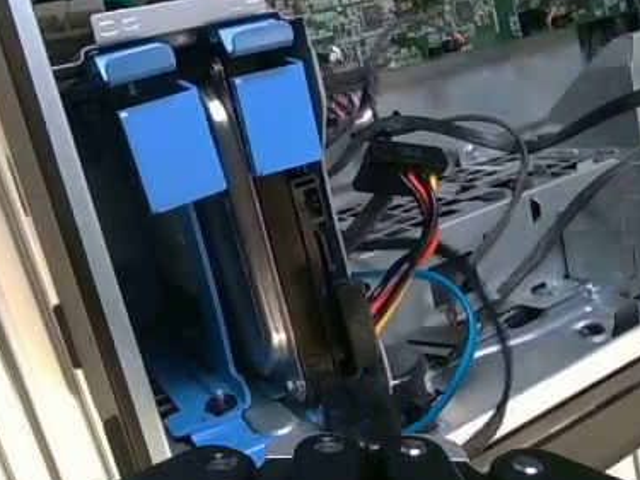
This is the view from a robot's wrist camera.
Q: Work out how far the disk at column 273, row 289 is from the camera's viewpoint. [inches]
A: 7.4
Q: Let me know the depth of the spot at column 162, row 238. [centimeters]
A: 26.2
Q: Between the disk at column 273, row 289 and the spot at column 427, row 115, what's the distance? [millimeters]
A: 218
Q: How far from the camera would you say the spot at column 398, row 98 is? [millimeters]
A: 365
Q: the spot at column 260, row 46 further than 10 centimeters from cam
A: yes
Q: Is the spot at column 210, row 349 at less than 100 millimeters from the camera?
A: no
